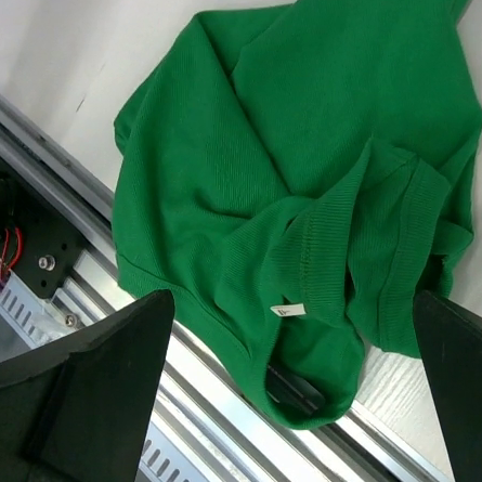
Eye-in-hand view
Tell the distance of the fingers tips to the green cloth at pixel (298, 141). Measure in metres.
0.161

